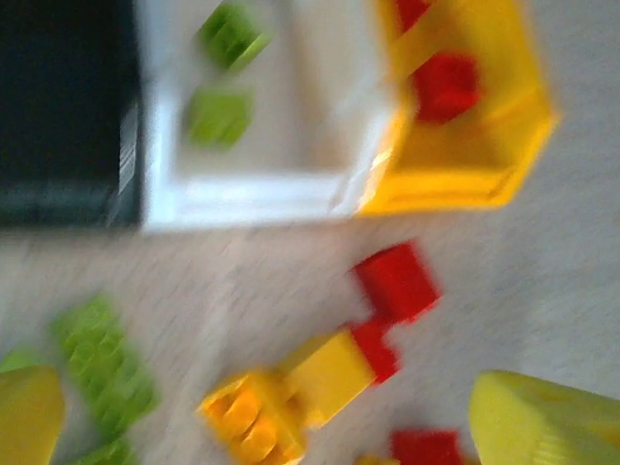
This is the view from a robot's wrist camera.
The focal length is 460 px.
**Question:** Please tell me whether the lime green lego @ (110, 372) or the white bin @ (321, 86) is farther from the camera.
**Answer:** the white bin

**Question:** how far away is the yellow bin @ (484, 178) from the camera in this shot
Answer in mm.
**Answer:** 290 millimetres

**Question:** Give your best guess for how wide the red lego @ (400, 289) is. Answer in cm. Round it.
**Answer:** 4 centimetres

